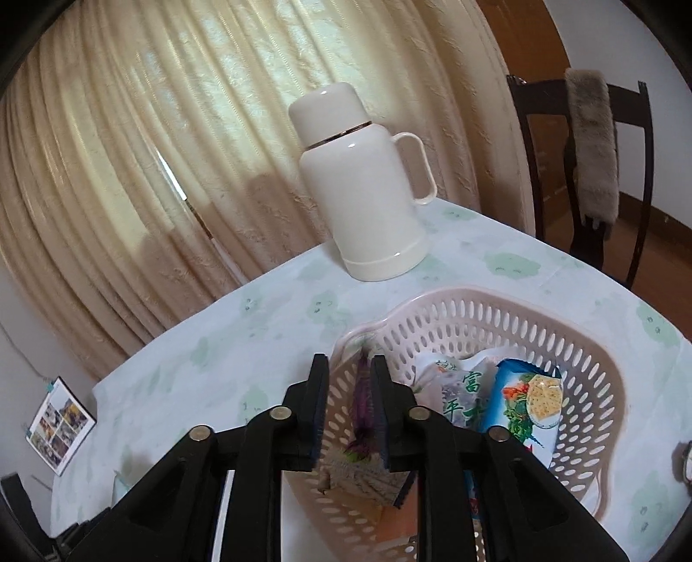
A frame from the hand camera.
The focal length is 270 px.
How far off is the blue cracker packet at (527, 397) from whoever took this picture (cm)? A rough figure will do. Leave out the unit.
11
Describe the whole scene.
A black gripper reaches over a table covered with a pale patterned cloth, where a perforated plastic basket holds several packets. A white jug with a handle stands behind the basket, in front of cream curtains. A dark chair with something fluffy hung over its back is on the right.
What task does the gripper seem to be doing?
It seems to be reaching into a basket to pick up or place a packet.
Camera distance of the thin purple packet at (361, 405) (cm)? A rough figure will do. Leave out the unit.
15
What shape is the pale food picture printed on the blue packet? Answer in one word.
Round
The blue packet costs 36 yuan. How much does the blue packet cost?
The blue packet costs 36 yuan.
